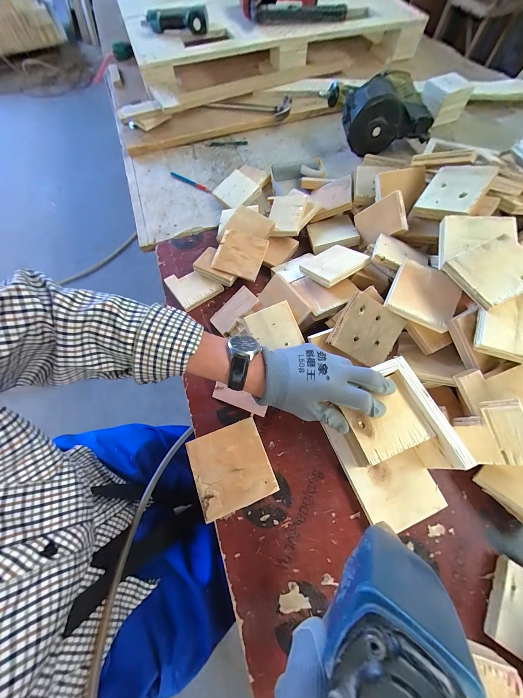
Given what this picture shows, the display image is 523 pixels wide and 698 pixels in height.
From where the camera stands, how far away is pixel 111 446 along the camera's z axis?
1.471 ft

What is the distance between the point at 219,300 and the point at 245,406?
0.698 ft

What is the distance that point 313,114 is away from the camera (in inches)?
29.19

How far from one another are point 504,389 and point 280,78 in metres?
0.983

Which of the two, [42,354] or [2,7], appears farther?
[2,7]

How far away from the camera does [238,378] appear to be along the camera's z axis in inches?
11.53

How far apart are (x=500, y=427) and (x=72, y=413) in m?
1.158

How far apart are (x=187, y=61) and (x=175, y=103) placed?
0.550 feet

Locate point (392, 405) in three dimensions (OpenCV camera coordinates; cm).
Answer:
(16.6, 7.1, 31.5)

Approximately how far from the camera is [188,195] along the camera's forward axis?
60.7 cm

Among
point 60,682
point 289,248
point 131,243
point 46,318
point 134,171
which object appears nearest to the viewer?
point 46,318

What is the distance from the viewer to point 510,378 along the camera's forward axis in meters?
0.316

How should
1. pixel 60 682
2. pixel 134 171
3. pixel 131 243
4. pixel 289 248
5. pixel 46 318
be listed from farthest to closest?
pixel 131 243 → pixel 134 171 → pixel 289 248 → pixel 60 682 → pixel 46 318

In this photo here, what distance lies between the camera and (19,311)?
230mm

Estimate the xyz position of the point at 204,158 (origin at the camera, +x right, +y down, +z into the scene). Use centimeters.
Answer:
(-15.4, -51.2, 66.6)

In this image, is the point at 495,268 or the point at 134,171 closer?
the point at 495,268

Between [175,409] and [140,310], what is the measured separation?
83.5 centimetres

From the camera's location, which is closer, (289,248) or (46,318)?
(46,318)

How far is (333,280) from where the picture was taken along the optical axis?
40.5cm

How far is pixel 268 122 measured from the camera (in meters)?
0.714

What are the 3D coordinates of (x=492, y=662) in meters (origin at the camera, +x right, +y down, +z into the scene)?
(0.234, 0.318, 0.252)

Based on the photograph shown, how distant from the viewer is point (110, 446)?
1.472 feet

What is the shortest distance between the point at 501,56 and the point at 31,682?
3.064m
